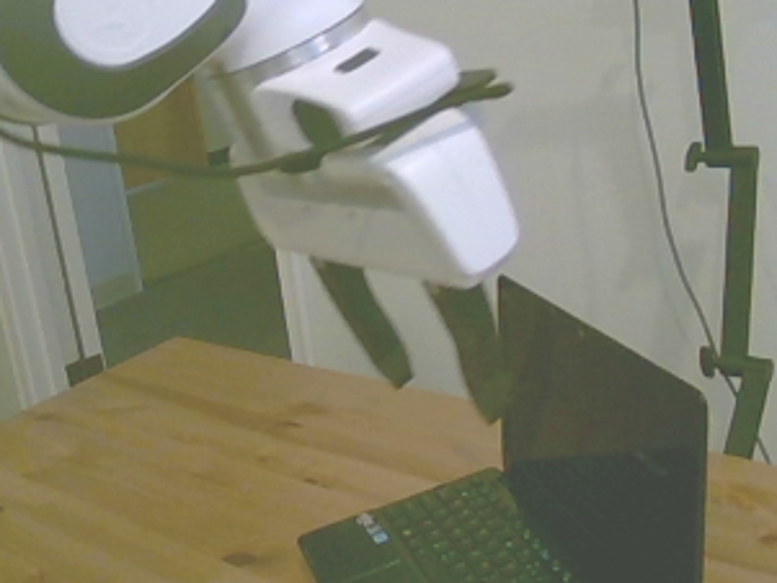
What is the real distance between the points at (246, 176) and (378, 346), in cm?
12.4
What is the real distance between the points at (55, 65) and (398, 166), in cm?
14.5
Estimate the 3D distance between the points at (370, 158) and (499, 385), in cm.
14.9
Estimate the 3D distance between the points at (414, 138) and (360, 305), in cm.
16.7
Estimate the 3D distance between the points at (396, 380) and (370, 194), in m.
0.152
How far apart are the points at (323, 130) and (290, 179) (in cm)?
10.1
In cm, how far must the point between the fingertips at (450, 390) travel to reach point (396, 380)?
4.1
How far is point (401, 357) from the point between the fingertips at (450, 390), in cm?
4.2
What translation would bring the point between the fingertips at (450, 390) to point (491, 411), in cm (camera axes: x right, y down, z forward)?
1.5, 0.3, -4.7
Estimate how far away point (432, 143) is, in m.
0.427
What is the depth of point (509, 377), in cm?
51.3
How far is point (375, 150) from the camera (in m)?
0.431
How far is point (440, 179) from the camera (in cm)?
42.5
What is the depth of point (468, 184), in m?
0.431
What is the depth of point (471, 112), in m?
0.438
